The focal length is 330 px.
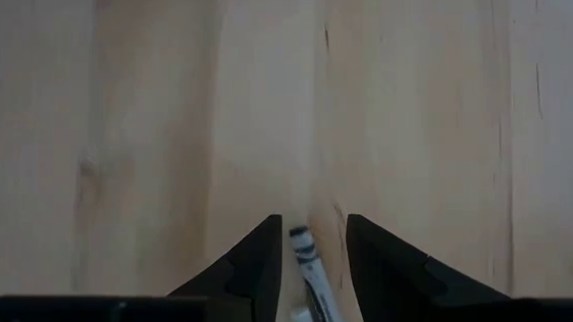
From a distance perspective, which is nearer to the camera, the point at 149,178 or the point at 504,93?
the point at 149,178

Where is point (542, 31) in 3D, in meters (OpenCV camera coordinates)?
(0.122, -0.062, 0.158)

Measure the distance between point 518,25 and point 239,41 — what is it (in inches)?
5.17

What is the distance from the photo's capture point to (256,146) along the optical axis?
5.41 inches

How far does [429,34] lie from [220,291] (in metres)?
0.145

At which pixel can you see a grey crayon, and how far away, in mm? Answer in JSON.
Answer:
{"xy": [308, 278], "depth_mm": 130}

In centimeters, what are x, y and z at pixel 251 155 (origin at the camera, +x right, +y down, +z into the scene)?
(-1.5, -0.2, 13.7)

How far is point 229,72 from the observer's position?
5.47 inches

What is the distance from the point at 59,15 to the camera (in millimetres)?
133

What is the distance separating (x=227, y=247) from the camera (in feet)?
0.435

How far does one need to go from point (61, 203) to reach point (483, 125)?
0.181 metres

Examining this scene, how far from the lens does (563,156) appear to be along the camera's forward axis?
0.502 feet

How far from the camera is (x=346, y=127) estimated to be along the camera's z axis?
0.468ft

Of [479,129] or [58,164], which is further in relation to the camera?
[479,129]

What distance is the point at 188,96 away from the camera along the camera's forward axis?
0.136 metres

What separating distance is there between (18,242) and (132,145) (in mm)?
55

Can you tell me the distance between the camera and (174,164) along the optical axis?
0.133m
